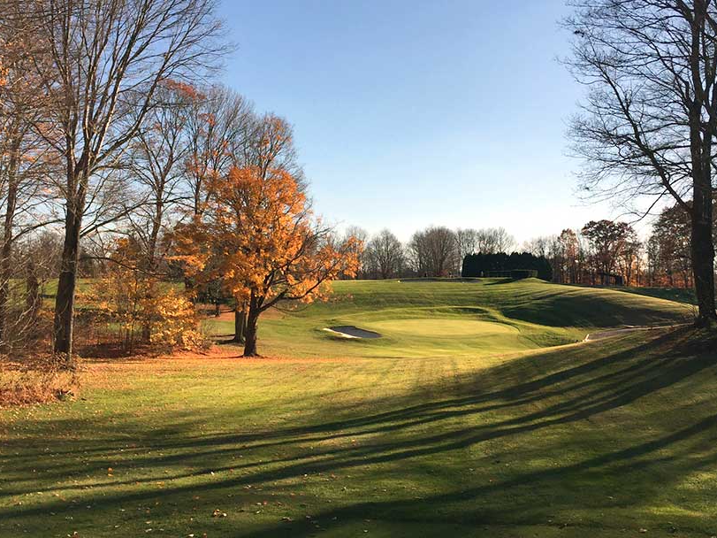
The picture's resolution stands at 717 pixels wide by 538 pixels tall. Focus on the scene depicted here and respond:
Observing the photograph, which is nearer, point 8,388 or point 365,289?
point 8,388

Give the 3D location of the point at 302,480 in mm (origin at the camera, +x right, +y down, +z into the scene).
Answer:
(-720, 2768, 7368)

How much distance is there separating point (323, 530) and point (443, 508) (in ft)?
4.68

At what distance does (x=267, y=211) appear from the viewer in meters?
24.7

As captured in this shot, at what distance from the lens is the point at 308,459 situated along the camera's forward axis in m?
8.39

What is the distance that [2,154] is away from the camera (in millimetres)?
12531

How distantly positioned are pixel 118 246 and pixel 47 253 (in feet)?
15.1

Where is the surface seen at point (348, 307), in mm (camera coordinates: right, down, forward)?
(-873, 3728, 54046)

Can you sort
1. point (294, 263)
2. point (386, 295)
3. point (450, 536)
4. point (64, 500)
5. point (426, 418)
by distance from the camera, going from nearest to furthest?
point (450, 536) → point (64, 500) → point (426, 418) → point (294, 263) → point (386, 295)

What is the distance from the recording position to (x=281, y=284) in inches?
1032

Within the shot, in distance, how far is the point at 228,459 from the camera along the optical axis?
8401 mm

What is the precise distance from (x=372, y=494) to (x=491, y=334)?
33272 mm

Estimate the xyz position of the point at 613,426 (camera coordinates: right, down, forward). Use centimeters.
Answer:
(445, 276, 939)

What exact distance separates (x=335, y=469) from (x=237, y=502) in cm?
174

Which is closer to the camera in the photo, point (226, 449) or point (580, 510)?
point (580, 510)

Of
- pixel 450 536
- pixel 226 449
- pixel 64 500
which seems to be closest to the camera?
pixel 450 536

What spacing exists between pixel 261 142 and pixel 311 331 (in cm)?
1367

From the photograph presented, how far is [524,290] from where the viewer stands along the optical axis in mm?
62111

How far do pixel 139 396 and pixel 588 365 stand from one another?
11271 millimetres

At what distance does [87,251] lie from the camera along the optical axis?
22.2m

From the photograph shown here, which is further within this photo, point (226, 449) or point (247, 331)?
point (247, 331)

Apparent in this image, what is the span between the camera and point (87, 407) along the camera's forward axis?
11860mm

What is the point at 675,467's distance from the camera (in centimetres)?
720
